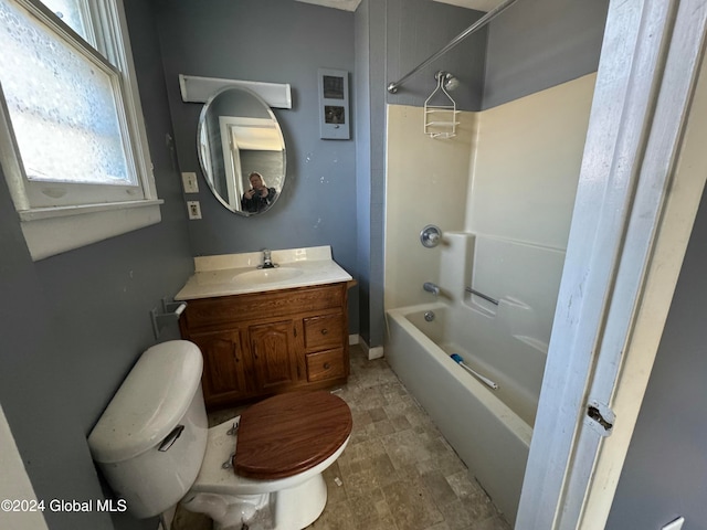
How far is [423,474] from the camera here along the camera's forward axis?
48.9 inches

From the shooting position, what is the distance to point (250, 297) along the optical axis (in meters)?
1.46

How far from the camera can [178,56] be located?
1.51 meters

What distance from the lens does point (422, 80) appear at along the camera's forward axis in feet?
5.62

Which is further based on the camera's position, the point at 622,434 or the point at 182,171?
the point at 182,171

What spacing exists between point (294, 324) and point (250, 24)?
1.75 m

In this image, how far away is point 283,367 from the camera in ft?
5.32

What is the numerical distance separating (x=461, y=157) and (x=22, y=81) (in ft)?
6.66

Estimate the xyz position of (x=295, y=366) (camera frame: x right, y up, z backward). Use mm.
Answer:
(-351, -612, -1644)

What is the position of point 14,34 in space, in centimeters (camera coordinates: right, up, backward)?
(-76, 52, -61)

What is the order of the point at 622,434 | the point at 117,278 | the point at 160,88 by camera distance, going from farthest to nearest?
the point at 160,88, the point at 117,278, the point at 622,434

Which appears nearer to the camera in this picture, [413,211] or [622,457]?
[622,457]

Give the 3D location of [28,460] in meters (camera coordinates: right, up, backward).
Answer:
(-0.46, -0.28, -0.39)

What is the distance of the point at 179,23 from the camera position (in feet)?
4.83

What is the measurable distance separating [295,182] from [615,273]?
1738 millimetres

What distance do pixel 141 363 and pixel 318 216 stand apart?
1.33m

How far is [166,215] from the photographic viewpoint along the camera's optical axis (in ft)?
4.42

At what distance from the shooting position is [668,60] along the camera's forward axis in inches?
12.9

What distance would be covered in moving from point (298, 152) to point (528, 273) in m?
1.64

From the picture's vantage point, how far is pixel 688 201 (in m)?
0.36

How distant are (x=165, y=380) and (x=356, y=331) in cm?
158

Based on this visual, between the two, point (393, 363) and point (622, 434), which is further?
point (393, 363)

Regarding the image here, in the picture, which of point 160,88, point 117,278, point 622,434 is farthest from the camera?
point 160,88
